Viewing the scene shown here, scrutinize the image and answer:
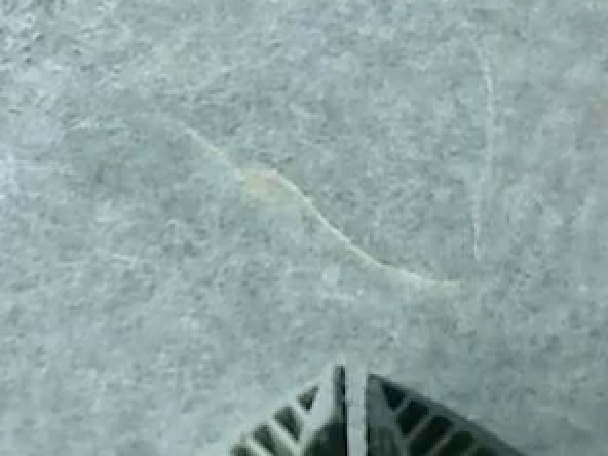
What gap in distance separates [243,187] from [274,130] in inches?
0.44

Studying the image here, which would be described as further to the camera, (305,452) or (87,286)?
(87,286)

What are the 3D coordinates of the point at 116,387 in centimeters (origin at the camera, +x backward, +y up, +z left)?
(-15.2, -2.5, 2.9)

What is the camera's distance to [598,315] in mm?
143

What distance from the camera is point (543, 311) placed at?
0.144m

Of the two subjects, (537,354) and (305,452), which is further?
(537,354)

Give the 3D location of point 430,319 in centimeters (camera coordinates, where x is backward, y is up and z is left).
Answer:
(-14.7, -1.5, -2.0)

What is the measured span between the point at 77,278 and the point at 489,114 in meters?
0.073

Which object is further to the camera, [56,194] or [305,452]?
[56,194]

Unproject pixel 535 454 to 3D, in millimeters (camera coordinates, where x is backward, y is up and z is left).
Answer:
(-140, -35, -36)

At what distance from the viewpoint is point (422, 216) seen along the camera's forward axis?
15.1cm

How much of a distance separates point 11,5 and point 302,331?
78 mm

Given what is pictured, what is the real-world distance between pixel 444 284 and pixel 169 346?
1.78 inches

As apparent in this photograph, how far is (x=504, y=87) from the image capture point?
15.4 cm

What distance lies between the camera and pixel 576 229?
0.481ft

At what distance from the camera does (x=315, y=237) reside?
153 millimetres

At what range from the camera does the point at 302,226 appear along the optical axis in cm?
15.4

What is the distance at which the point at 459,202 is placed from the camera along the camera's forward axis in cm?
15.1

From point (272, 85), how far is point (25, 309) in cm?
5.4

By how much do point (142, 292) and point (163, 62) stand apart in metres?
0.040

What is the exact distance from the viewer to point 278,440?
0.372 ft
